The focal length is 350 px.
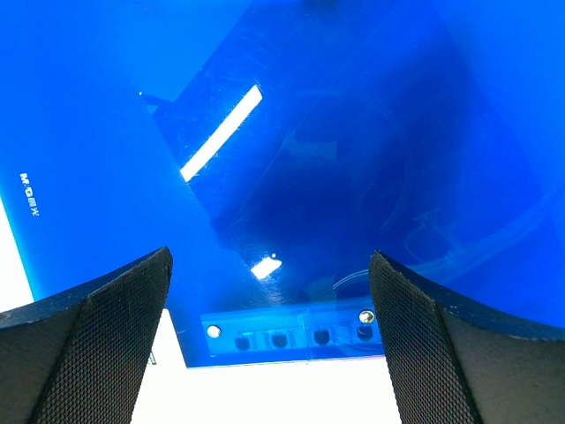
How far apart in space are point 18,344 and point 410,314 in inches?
3.69

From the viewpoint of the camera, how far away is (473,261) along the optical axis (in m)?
0.172

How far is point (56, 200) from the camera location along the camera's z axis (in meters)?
0.196

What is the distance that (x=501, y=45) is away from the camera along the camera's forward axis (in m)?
0.144

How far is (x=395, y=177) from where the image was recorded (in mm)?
166

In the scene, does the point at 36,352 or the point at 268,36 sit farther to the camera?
the point at 268,36

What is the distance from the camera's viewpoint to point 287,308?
19.3 cm

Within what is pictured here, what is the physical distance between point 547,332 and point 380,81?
122 millimetres

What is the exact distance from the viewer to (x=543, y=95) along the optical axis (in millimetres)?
147

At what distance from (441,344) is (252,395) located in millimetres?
178

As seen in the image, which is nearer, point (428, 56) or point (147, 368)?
point (428, 56)

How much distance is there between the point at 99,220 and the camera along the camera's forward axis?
0.640 ft

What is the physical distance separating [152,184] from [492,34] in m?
0.173

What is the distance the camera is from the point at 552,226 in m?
0.162

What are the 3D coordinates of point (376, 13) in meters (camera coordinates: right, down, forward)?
(0.041, -0.086, 0.147)

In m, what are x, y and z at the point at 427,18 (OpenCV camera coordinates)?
(0.062, -0.083, 0.145)

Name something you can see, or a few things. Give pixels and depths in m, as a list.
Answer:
- folder [335,159]: 0.168 m

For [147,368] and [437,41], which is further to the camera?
[147,368]
